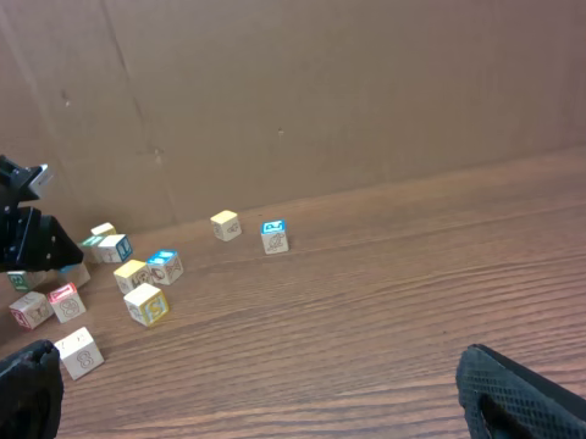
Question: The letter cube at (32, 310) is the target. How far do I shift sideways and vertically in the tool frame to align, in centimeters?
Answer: left: 27.2, down: 21.1

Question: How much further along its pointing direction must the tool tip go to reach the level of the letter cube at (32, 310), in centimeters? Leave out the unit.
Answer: 29.0

